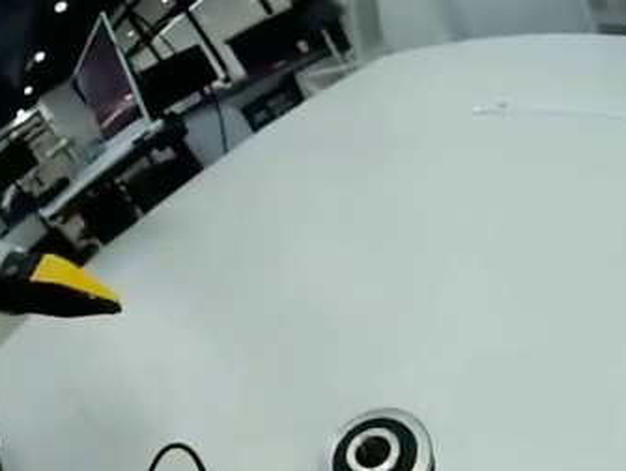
The range from the camera to the wheel at (374, 466) is 4.7 in.
The depth of the spot at pixel (421, 260) is 9.4 in.
Seen from the camera, the spot at pixel (238, 264) lies at a depth of 12.7 in.
The range from the camera to the spot at pixel (234, 101) is 76.3 in.
Between the spot at pixel (466, 292) and the spot at pixel (415, 221), the lens is nearest to the spot at pixel (466, 292).
Checking the spot at pixel (268, 128) against the spot at pixel (243, 221), the farther from the camera turns out to be the spot at pixel (268, 128).
The spot at pixel (415, 221) and the wheel at (374, 466) are 7.5 in apart.
The distance from the spot at pixel (243, 221) to the spot at pixel (234, 101) is 67.4 in.
